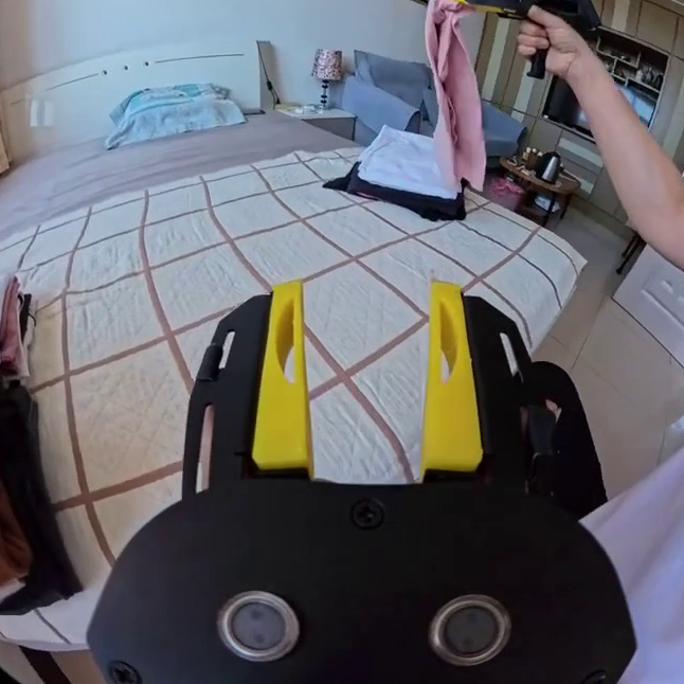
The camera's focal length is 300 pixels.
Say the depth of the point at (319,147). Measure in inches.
It's roughly 47.1 in from the lens.
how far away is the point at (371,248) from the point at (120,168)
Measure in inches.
approx 48.0 in
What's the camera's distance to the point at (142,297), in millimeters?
Close to 519 mm.
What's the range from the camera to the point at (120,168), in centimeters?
The depth is 95.7 cm.
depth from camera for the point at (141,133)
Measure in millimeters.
Maybe 1224 mm.
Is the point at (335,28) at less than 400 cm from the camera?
yes
